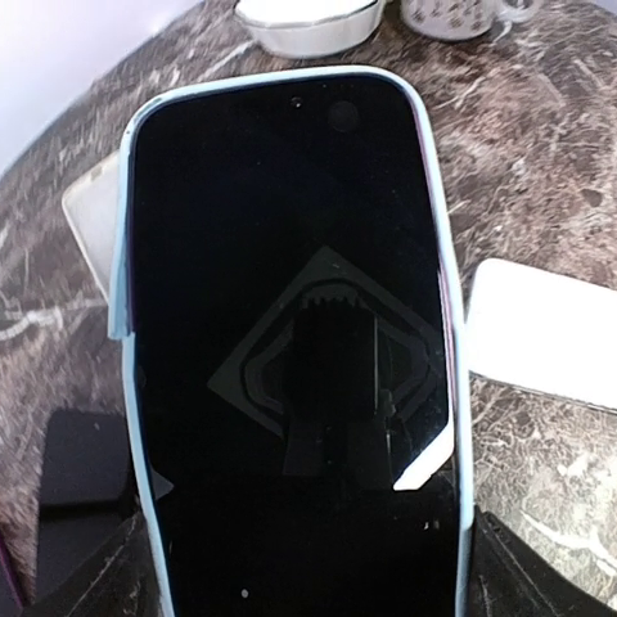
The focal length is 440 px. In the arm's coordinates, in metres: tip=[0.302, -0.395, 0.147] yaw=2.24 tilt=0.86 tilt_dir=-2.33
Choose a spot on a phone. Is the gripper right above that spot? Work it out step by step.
Phone: pixel (548, 333)
Spot straight below the gripper: (312, 543)
Error right in the image ≈ 0.114 m
Error up in the image ≈ 0.087 m
Image right, in the arm's axes = (cos(yaw), sin(yaw)) = (cos(2.24), sin(2.24)) = (-0.620, 0.784)
Image up, in the arm's axes = (-sin(yaw), cos(yaw)) = (-0.784, -0.620)
Move = error right × image right + error up × image up = 0.114 × (-0.620, 0.784) + 0.087 × (-0.784, -0.620) = (-0.139, 0.035) m
New position = tip + move = (0.302, -0.395) + (-0.139, 0.035) = (0.163, -0.360) m
Length of the move = √((-0.139)² + 0.035²) = 0.143 m
Lined up (within 0.02 m)? 0.143 ≥ 0.02, so no
